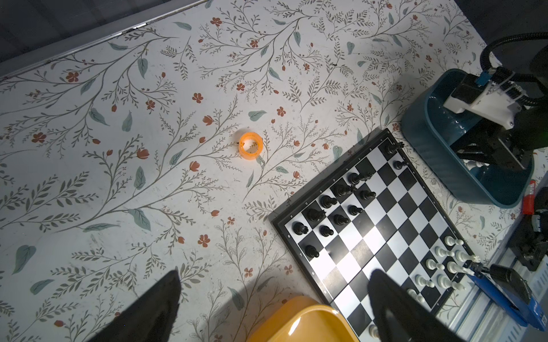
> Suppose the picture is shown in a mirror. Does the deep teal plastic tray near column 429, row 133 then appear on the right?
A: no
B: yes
A
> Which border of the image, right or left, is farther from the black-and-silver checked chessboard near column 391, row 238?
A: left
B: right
A
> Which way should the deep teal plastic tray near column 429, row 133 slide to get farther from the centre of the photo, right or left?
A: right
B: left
A
